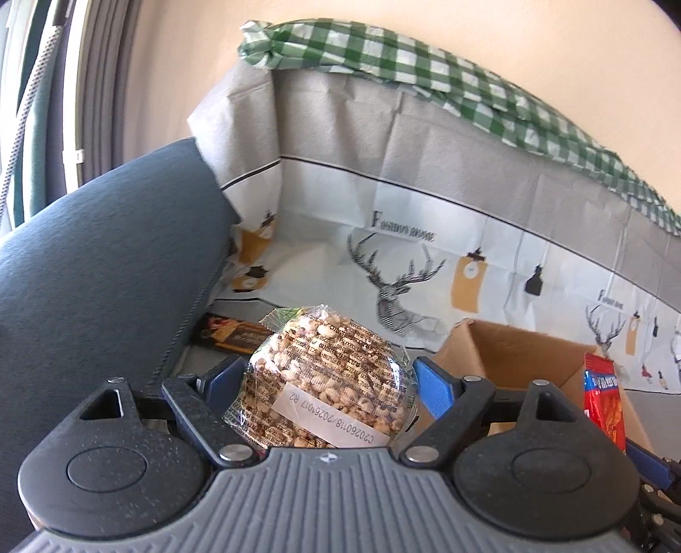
Q1. In terms of depth, which comes first from the camera: the surface at (70, 211) or the surface at (370, 222)?
A1. the surface at (70, 211)

Q2. Please tell me the depth of the surface at (361, 37) as seen from the camera. Report lengths in cm.
A2. 41.7 centimeters

Q3. What's the camera's distance to the surface at (499, 98), in cm?
A3. 44.8 centimeters

Q4. For this image, determine the depth of the surface at (370, 393). Report lengths in cm.
A4. 12.8 centimeters

Q5. Estimate the distance between the camera and the surface at (198, 276). Report lengths in cm.
A5. 35.5 centimeters

Q6. how far is it the surface at (370, 393) to the surface at (198, 276)
Report lengths in cm.
A6. 29.2 centimeters

